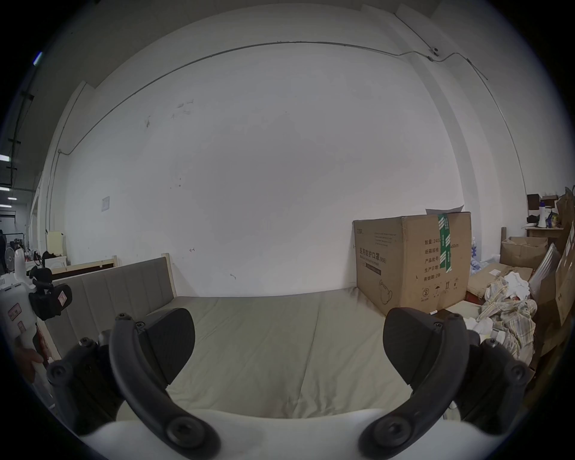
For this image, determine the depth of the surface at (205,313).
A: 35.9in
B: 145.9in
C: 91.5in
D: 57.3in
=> A
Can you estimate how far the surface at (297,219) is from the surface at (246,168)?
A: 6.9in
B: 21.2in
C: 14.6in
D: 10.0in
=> B
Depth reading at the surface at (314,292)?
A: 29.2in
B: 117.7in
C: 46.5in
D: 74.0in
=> C
